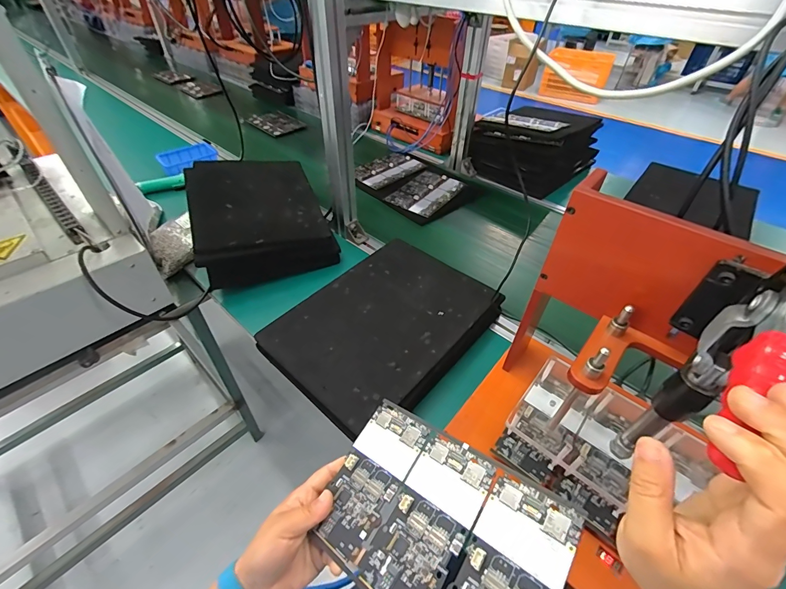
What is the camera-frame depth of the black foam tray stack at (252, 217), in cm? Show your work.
Opposite edges: (192, 247), (339, 248)
Actual span parallel to the image plane ~ 32.6 cm
Apparent span = sqrt((339 - 192)**2 + (248 - 247)**2) = 147 px
Focal length ~ 360 px
Distance = focal length * actual span / apparent span = 360 * 32.6 / 147 = 79.8 cm
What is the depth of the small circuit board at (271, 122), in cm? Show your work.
Opposite edges: (244, 120), (306, 128)
Actual span parallel to the image plane ~ 23.8 cm
Apparent span = sqrt((306 - 244)**2 + (128 - 120)**2) = 63 px
Distance = focal length * actual span / apparent span = 360 * 23.8 / 63 = 136.0 cm
